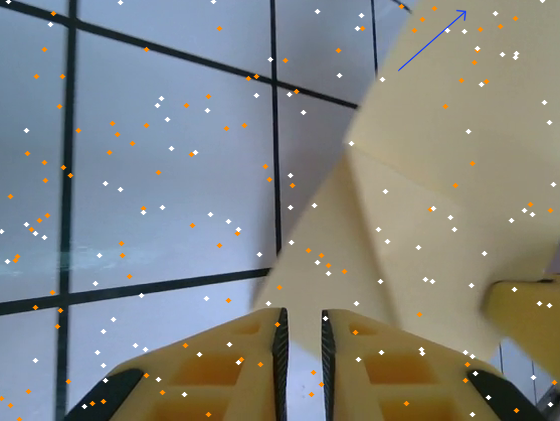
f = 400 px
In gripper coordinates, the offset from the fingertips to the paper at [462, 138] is 6.3 cm right, 1.8 cm up and 8.0 cm forward.
